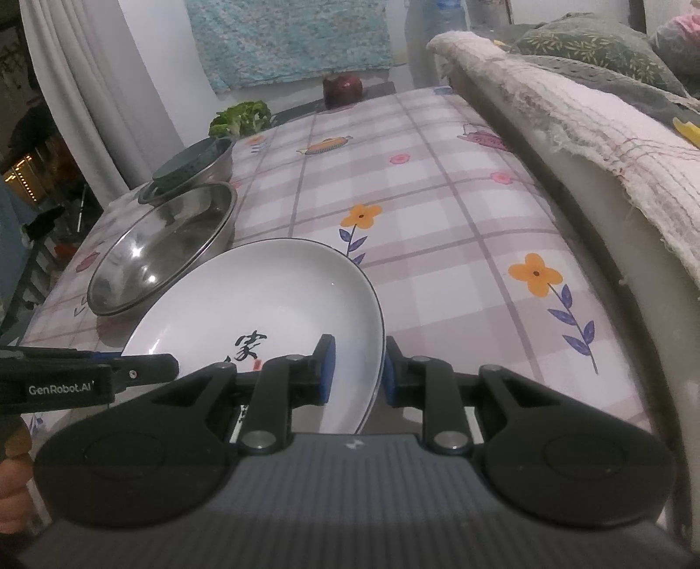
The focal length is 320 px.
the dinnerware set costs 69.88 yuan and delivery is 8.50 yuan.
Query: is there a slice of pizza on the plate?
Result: no, there isn't
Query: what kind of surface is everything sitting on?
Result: it's a table with a plaid cover that has flowers printed on it.
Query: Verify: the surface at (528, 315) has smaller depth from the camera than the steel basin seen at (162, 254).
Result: yes
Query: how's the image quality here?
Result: it's a bit soft and grainy with fairly dim indoor light, but the main things are still easy to make out.
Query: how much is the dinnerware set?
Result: the dinnerware set costs 69.88 yuan.
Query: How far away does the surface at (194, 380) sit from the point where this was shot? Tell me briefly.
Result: 3.1 inches.
